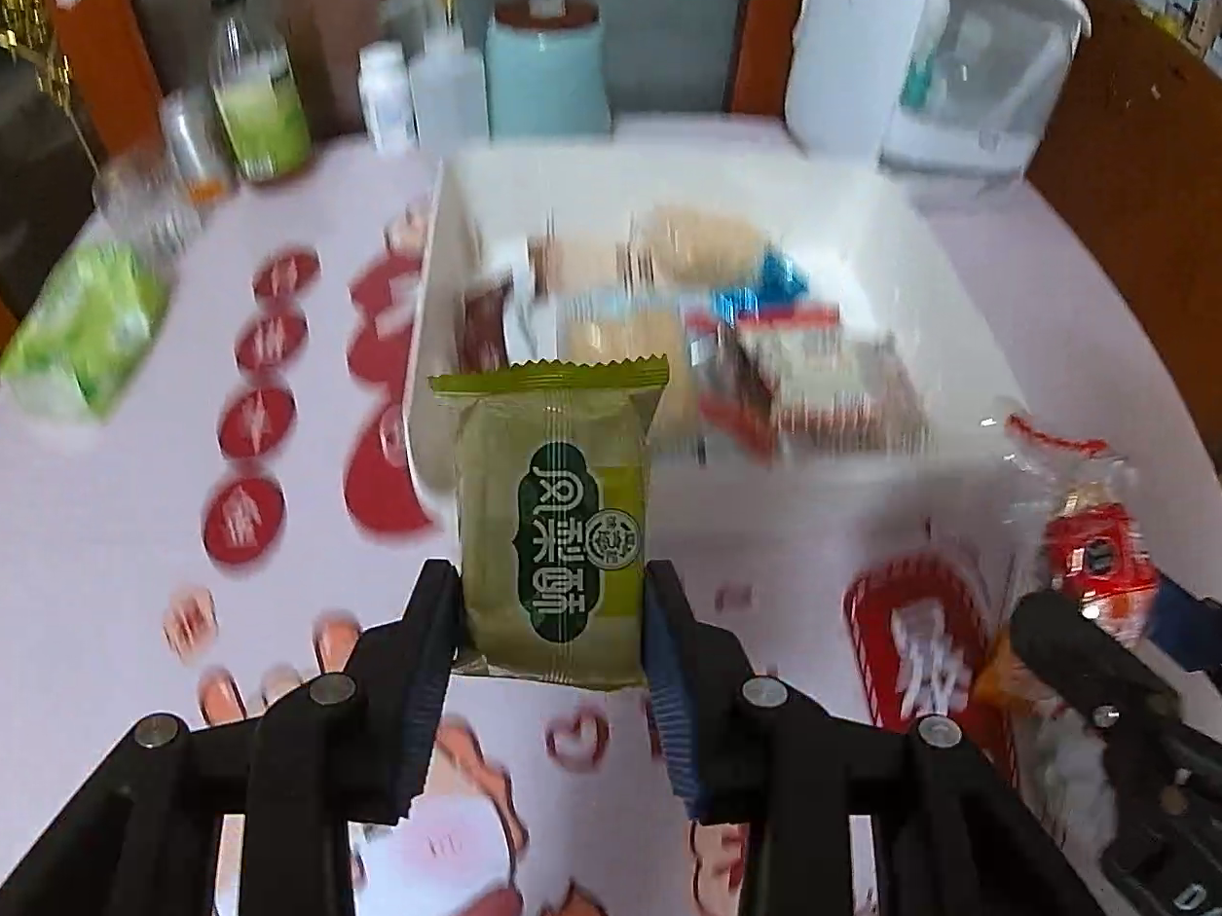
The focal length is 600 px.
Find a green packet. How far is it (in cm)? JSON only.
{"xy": [550, 441], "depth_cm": 10.7}
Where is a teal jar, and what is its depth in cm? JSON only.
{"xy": [544, 42], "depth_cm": 39.9}
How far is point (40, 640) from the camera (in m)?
0.268
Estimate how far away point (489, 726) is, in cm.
25.8
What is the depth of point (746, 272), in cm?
36.0
